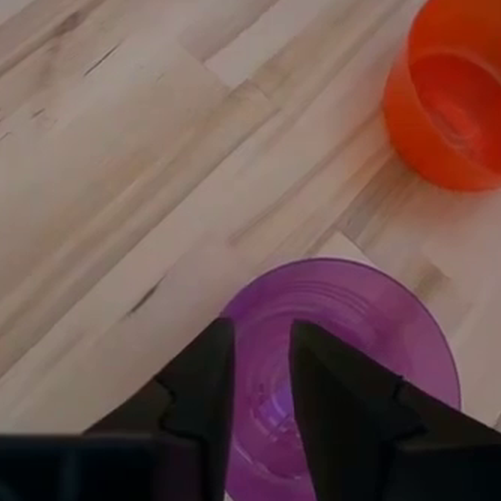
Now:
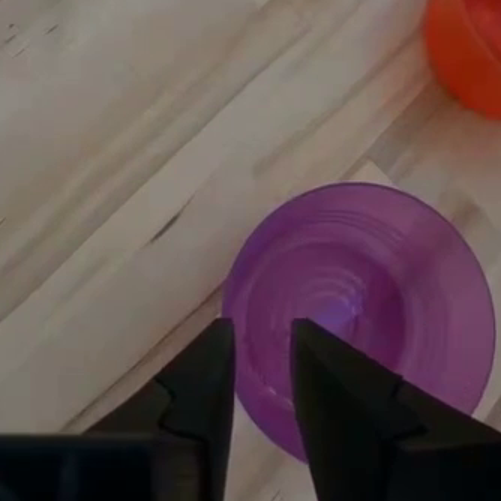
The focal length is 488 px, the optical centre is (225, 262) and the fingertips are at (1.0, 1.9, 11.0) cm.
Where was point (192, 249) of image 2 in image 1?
[169, 320]
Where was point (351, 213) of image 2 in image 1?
[322, 283]
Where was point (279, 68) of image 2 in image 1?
[251, 145]
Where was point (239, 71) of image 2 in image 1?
[213, 148]
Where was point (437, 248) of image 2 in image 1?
[401, 314]
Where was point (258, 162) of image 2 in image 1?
[233, 233]
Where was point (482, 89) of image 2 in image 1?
[437, 165]
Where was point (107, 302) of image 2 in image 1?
[85, 374]
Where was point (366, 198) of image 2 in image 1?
[335, 270]
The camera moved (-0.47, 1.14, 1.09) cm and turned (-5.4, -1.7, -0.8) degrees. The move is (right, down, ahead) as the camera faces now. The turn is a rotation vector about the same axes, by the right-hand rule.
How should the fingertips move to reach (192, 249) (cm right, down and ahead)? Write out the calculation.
In image 1: (169, 320)
Lens distortion: small
Without the rotation = (169, 320) rotated by (5.4, 1.7, 0.8) degrees = (183, 273)
Parallax in y = 273 - 249 = 24 px
Pixels from centre = 273 - 262 = 11 px
Depth = (focal length * move down - pixels from centre * move ahead) / parallax = (488 * 1.14 - 11 * 1.09) / 24 = (556.32 - 11.99) / 24 = 544.33 / 24 = 22.7 cm
Right of the camera = (x - centre x) * depth / focal length = (192 - 225) * 22.7 / 488 = -1.5 cm
Down from the camera = (y - centre y) * depth / focal length = (249 - 262) * 22.7 / 488 = -0.6 cm
Offset = (right, down, depth) - fingertips = (-1.5, -0.6, 22.7) - (1.0, 1.9, 11.0) = (-2.5, -2.5, 11.7) cm
If I closed now, would that point be between the fingertips? no
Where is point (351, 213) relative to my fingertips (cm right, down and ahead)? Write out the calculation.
In image 1: (322, 283)
Lens distortion: small
Without the rotation = (322, 283) rotated by (5.4, 1.7, 0.8) degrees = (337, 238)
Parallax in y = 238 - 213 = 25 px
Pixels from centre = 238 - 262 = -24 px
Depth = (focal length * move down - pixels from centre * move ahead) / parallax = (488 * 1.14 - (-24) * 1.09) / 25 = (556.32 - (-26.16)) / 25 = 582.48 / 25 = 23.3 cm
Right of the camera = (x - centre x) * depth / focal length = (351 - 225) * 23.3 / 488 = 6.0 cm
Down from the camera = (y - centre y) * depth / focal length = (213 - 262) * 23.3 / 488 = -2.3 cm
Offset = (right, down, depth) - fingertips = (6.0, -2.3, 23.3) - (1.0, 1.9, 11.0) = (5.0, -4.2, 12.3) cm
If I closed now, would that point be between the fingertips? no
